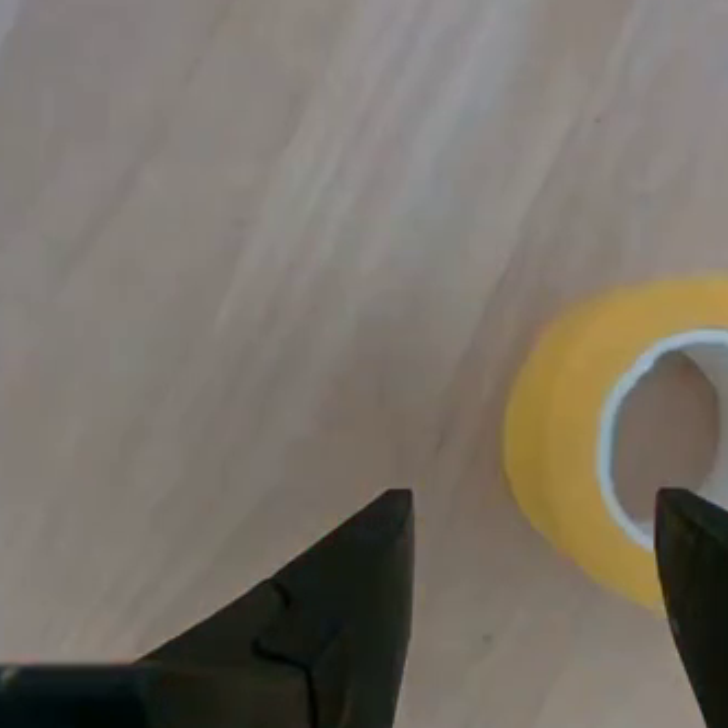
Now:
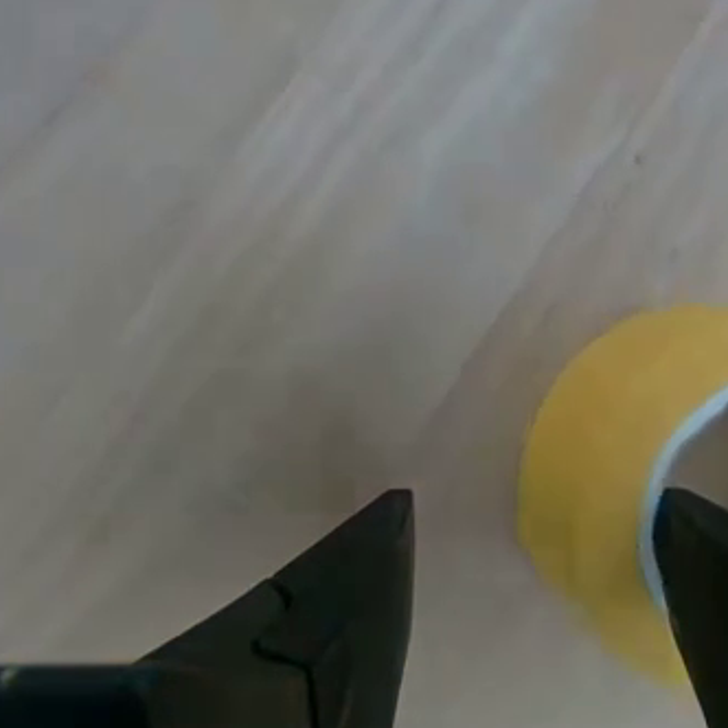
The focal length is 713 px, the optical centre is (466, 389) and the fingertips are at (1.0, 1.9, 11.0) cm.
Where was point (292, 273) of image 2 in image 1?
[321, 282]
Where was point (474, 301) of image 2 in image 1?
[471, 282]
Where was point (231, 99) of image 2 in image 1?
[261, 137]
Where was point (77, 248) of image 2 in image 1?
[159, 276]
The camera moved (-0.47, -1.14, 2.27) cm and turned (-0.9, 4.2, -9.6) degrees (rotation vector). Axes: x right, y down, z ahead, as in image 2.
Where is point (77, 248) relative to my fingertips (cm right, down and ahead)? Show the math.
Match in image 1: (159, 276)
Lens distortion: small
Corrected for the turn = (159, 276) rotated by (0.9, -4.2, 9.6) degrees = (119, 204)
Disparity in y = 204 − 248 = -44 px
Pixels from centre = 204 − 389 = -185 px
Depth = (focal length × move down − pixels from centre × move ahead) ÷ disparity = (713 × (-1.14) − (-185) × 2.27) ÷ (-44) = (-812.82 − (-419.95)) ÷ (-44) = -392.87 ÷ (-44) = 8.9 cm
Right of the camera = (x − centre x) × depth ÷ focal length = (77 − 466) × 8.9 ÷ 713 = -4.9 cm
Down from the camera = (y − centre y) × depth ÷ focal length = (248 − 389) × 8.9 ÷ 713 = -1.8 cm
From the fingertips = (right, down, depth) − fingertips = (-4.9, -1.8, 8.9) − (1.0, 1.9, 11.0) = (-5.9, -3.7, -2.1) cm
Between the fingers? no
